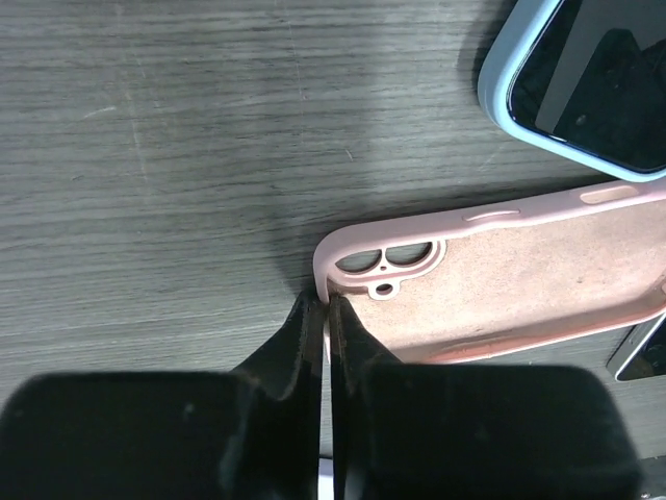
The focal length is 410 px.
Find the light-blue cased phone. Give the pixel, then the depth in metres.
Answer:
(583, 84), 0.101 metres

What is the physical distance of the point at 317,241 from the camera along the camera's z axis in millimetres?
135

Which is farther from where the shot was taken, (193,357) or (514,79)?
(193,357)

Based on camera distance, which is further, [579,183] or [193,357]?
[193,357]

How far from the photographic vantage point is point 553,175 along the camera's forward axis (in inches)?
5.21

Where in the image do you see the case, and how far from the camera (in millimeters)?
(520,282), 161 millimeters

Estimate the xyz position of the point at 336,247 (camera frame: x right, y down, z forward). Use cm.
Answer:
(0.1, -0.2, 13.0)

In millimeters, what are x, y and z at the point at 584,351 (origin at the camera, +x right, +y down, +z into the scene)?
(130, 52, 210)

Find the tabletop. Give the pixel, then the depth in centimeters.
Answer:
[157, 156], 10.8 centimeters

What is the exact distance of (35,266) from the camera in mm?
124

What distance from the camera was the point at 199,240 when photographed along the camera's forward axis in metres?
0.127

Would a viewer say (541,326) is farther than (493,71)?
Yes

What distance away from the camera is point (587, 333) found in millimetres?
181

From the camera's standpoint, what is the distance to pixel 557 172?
132 mm

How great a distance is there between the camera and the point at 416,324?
167 millimetres

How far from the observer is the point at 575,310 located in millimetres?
180

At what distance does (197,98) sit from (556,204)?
0.112 m

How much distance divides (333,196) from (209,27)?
0.180ft

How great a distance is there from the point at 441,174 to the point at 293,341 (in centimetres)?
6.8
